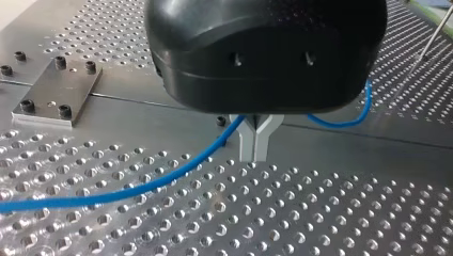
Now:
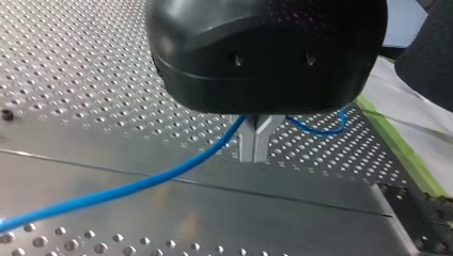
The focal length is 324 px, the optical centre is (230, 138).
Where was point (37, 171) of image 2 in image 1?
[292, 133]
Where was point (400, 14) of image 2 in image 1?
out of view
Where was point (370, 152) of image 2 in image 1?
out of view
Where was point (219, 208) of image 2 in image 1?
[429, 159]
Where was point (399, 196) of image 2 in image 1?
out of view
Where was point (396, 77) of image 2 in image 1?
out of view
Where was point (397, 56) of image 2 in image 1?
out of view
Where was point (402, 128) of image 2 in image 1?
out of view
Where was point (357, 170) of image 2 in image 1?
out of view
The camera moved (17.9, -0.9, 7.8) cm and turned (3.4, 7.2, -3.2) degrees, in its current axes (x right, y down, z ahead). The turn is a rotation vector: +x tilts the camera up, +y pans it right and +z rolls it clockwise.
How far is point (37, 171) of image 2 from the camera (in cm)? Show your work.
In image 1: (292, 133)
Lens distortion: small
Without the rotation = (292, 133) rotated by (-3.4, -7.2, 3.2) degrees = (250, 154)
Disparity in x = 250 - 37 = 213 px
Pixels from centre = 250 - 230 = 20 px
Depth = (focal length * move right - pixels from centre * move ahead) / disparity = (324 * 17.9 - 20 * 7.8) / 213 = (5799.6 - 156) / 213 = 5643.6 / 213 = 26.5 cm
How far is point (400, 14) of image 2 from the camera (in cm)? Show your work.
In image 1: out of view, so can't triangulate
Depth by eye: about 114.2 cm
